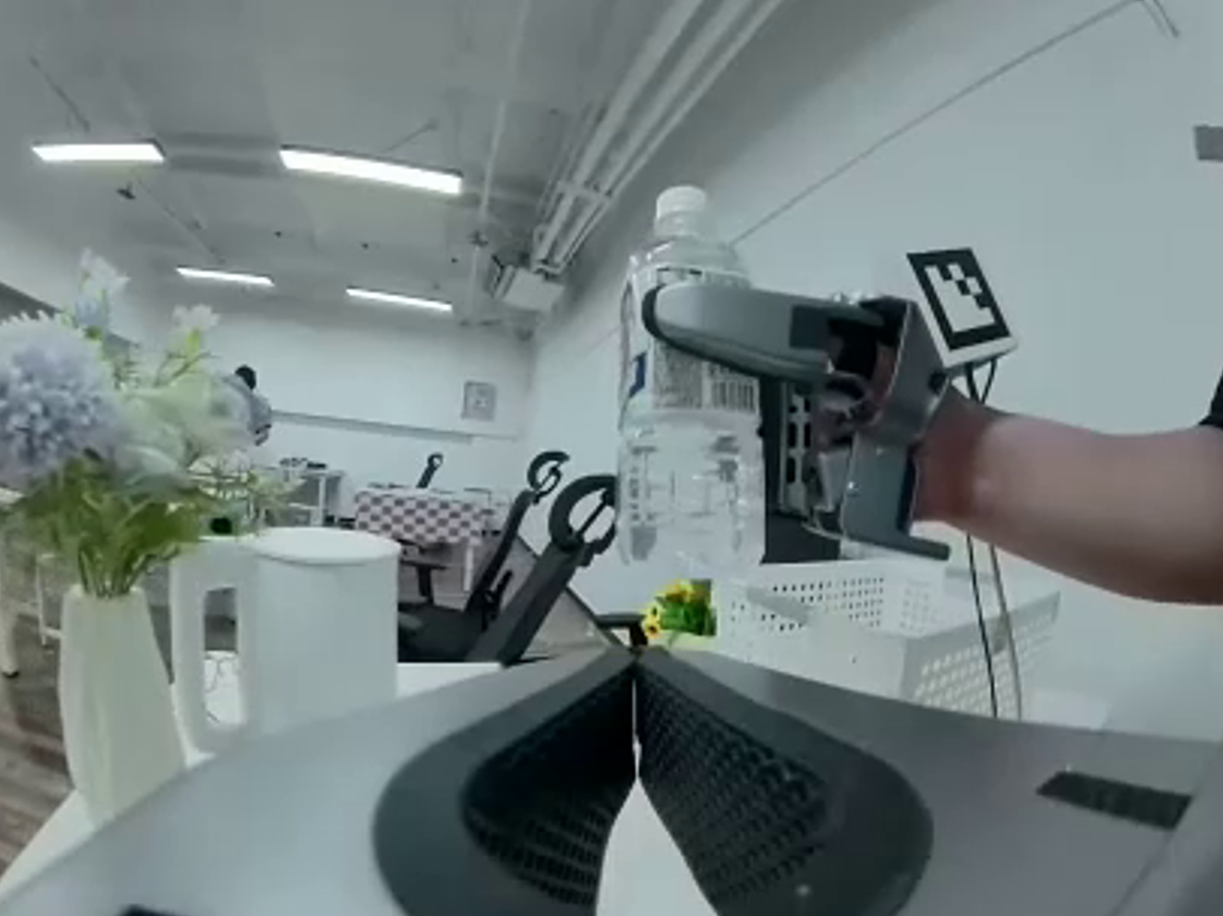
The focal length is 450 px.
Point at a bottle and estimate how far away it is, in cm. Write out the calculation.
Position in the image: (688, 414)
Edges: (622, 382), (754, 382)
Size in the image = 754 − 622 = 132 px
True size ≈ 5.8 cm
Distance from the camera = focal length × true size / size in the image = 450 × 5.8 / 132 = 19.8 cm
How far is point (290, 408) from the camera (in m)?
5.42
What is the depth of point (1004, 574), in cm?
82.2
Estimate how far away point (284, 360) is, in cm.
538.7
